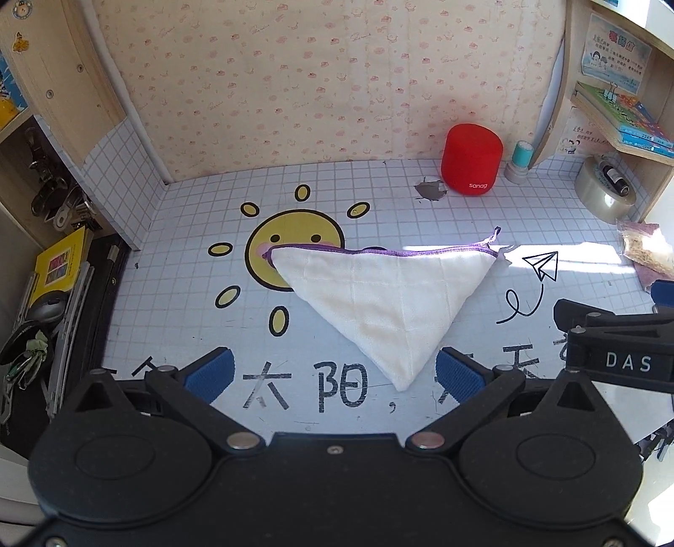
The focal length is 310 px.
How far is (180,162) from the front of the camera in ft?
1.404

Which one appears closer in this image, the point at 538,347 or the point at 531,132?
the point at 538,347

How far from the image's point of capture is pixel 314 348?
29.9 cm

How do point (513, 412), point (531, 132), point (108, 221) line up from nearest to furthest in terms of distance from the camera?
point (513, 412)
point (108, 221)
point (531, 132)

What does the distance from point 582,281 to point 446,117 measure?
0.282 metres

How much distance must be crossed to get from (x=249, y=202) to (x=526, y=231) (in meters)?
0.375

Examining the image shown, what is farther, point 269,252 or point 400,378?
point 269,252

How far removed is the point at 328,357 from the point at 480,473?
256 mm

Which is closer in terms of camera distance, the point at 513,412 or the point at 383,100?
the point at 513,412

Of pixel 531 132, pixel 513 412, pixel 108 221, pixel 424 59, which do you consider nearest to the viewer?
pixel 513 412

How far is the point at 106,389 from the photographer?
0.066m

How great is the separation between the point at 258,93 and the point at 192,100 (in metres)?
0.089

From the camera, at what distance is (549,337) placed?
0.277 m

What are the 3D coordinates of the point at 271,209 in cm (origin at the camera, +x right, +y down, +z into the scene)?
(-8.3, -8.7, 40.1)

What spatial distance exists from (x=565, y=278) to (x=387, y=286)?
232mm

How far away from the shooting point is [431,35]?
26.8cm

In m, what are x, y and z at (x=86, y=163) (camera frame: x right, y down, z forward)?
(-0.294, -0.134, 0.267)

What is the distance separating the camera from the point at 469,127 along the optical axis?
0.353 m

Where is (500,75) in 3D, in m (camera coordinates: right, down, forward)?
(0.213, -0.257, 0.299)

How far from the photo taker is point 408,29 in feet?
0.865

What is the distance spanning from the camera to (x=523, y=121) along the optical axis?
1.173 ft

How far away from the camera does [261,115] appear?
1.218 ft

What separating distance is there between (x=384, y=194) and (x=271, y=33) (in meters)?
0.251
